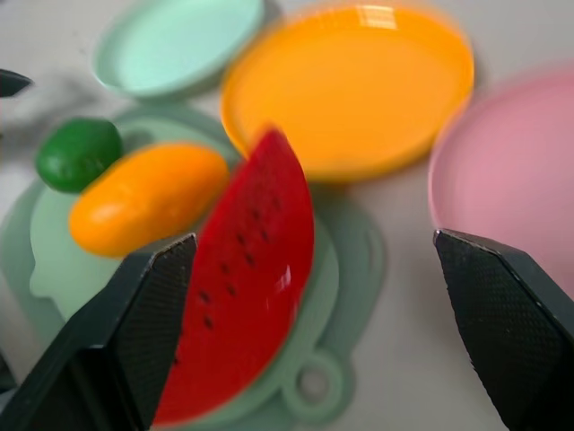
A string stretched from the surface at [392, 255] to the surface at [191, 81] would measure 23.4 cm.
Of the surface at [157, 283] and the surface at [392, 255], the one farther from the camera is the surface at [392, 255].
As the crow flies, the surface at [160, 161] to the surface at [258, 211] is 8.9 cm.
The camera is separated from the surface at [191, 81] by 32.0 cm.
Of the surface at [258, 211] and the surface at [468, 130], nearest the camera position is the surface at [258, 211].
From where the picture was taken, the surface at [232, 194] is about 16.9 cm away.
The distance from the camera to the surface at [160, 161] is 22.7 cm.
